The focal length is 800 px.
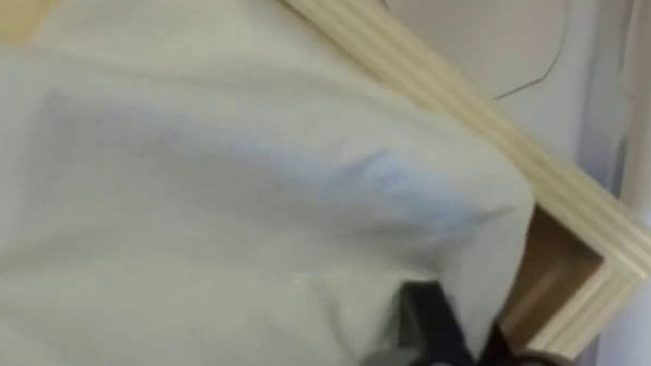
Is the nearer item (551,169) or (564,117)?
(551,169)

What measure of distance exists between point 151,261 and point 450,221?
0.201 ft

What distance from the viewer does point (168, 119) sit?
6.18 inches

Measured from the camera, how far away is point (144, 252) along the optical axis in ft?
0.535

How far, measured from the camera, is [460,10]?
281 millimetres

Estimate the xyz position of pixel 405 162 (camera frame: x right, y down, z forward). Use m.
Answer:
(0.015, -0.004, 0.156)

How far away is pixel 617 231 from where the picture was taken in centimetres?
17.1

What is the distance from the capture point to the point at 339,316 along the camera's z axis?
0.160m

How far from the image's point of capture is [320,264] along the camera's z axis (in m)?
0.164

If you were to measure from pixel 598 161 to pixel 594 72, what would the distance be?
32 millimetres

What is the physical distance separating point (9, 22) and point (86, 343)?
2.76 inches

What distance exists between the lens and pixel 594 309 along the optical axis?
0.572ft

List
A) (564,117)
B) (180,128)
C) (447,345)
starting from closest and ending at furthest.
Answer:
(447,345), (180,128), (564,117)

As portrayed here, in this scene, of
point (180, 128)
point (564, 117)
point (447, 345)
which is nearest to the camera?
point (447, 345)

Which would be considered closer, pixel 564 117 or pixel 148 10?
pixel 148 10

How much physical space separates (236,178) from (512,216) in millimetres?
55

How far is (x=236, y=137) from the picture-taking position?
156 millimetres

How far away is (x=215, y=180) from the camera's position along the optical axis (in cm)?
16.1

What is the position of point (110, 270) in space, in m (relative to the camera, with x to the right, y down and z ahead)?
(-0.044, 0.018, 0.162)

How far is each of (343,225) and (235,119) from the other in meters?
0.030

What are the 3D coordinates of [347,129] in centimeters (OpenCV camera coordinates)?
(0.4, -1.0, 15.7)

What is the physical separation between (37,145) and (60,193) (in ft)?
0.035

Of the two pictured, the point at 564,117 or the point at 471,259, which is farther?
the point at 564,117
